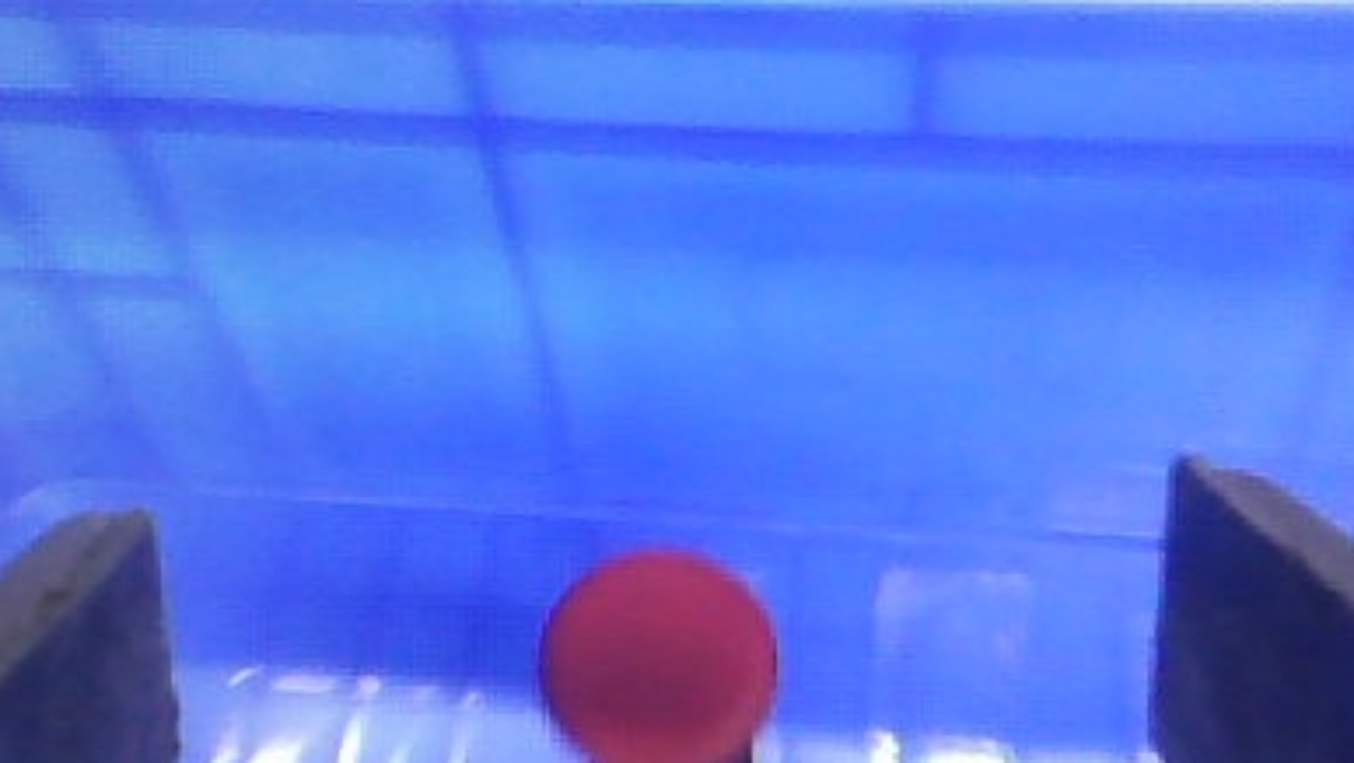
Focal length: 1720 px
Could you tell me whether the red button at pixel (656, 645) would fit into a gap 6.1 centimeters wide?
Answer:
yes
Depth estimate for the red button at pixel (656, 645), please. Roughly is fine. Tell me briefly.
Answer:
Somewhere near 28 centimeters.
